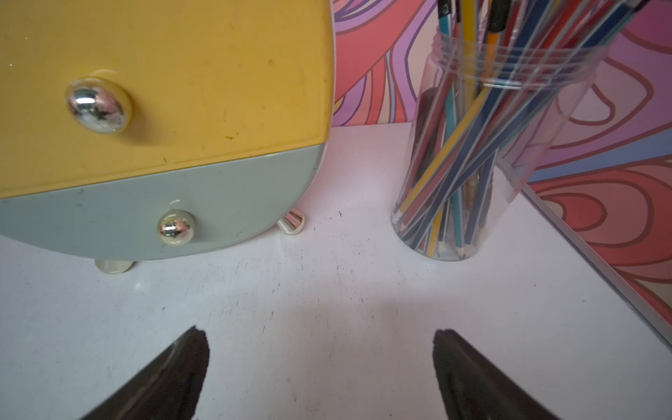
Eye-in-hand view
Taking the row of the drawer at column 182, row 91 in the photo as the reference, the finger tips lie below it.
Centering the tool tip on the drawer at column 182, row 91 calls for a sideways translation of 2.8in left.
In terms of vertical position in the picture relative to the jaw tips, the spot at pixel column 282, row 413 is further down.
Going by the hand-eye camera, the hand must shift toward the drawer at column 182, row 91 up.
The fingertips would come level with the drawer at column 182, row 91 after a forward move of 2.6in.
